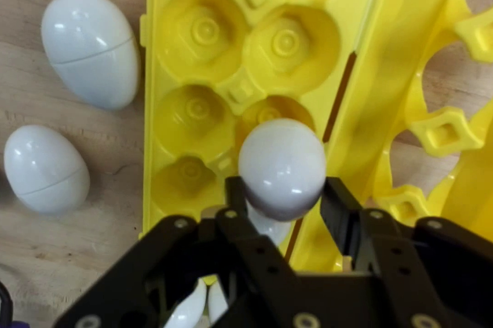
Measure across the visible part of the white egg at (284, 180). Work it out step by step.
Physical span ≈ 4.6 cm
Edge pixels: (242, 145), (313, 205)
Apparent span = √((313 - 242)² + (205 - 145)²) = 93 px
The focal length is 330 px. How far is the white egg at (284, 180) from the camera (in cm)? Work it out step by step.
Depth = focal length · physical span / apparent span = 330 · 4.6 / 93 = 16.3 cm
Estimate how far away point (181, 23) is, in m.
0.170
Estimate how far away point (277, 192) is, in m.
0.158
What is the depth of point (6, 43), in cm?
20.3
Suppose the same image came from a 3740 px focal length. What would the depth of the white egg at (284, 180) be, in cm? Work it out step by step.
Depth = focal length · physical span / apparent span = 3740 · 4.6 / 93 = 185.0 cm
